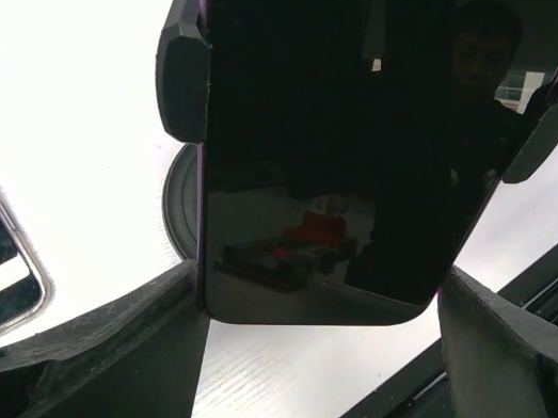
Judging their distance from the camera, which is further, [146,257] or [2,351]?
[146,257]

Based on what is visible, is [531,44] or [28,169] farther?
[28,169]

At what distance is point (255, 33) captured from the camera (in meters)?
0.083

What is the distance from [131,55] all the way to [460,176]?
0.851 feet

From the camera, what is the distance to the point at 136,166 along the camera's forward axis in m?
0.294

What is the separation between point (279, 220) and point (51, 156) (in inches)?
8.68

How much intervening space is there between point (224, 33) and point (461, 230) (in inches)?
2.79

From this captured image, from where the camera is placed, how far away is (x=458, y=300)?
0.375 ft

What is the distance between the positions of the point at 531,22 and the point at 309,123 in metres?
0.045

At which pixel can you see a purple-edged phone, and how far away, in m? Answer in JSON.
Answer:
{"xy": [338, 118], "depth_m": 0.092}

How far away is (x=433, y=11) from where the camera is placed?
7.9 cm

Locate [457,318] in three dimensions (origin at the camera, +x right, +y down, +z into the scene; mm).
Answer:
(46, 28, 114)

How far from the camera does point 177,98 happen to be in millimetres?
94

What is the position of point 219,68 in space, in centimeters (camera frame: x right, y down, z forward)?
(-1.1, -2.6, 8.7)

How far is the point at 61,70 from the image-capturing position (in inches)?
11.58

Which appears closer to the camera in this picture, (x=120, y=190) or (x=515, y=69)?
(x=515, y=69)

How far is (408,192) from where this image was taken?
4.05 inches

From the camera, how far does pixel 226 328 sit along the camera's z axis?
28.9 cm
